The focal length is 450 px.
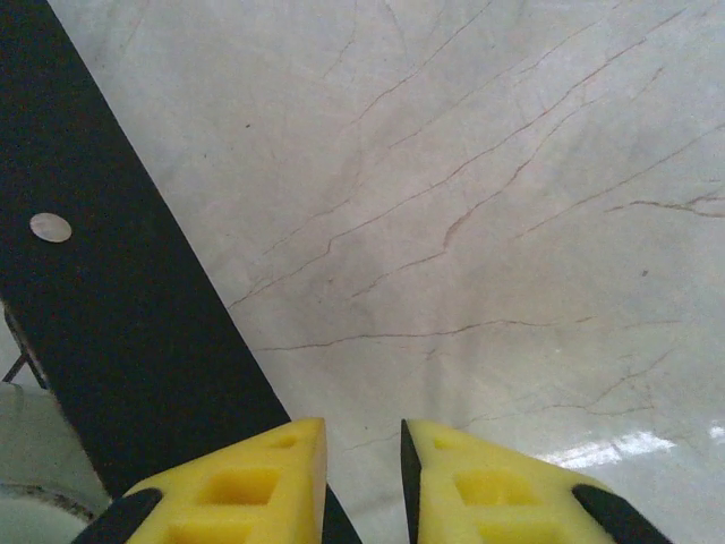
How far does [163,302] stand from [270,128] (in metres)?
0.059

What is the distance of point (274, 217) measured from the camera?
0.138 metres

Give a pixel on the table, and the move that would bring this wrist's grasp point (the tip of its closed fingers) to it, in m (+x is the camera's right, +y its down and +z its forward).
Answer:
(634, 448), offset (0.063, 0.005, 0.010)

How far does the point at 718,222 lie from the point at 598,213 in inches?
0.84

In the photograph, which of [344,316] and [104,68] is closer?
[344,316]

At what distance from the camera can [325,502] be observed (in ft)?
0.383

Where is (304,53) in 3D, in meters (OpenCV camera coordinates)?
(-0.015, -0.061, 0.123)

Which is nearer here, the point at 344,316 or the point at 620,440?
the point at 620,440

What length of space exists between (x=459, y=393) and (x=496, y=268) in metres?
0.036

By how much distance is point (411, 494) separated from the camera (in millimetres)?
82

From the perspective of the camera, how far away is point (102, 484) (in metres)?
0.079

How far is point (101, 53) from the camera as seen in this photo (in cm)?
16.1

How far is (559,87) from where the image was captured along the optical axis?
96 mm

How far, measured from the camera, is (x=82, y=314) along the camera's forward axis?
0.092 meters

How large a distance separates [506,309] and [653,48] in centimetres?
6.2

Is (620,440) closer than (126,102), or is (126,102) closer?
(620,440)

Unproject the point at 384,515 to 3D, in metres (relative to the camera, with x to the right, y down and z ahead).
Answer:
(0.009, 0.077, 0.140)

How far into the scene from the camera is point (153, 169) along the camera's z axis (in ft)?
0.522
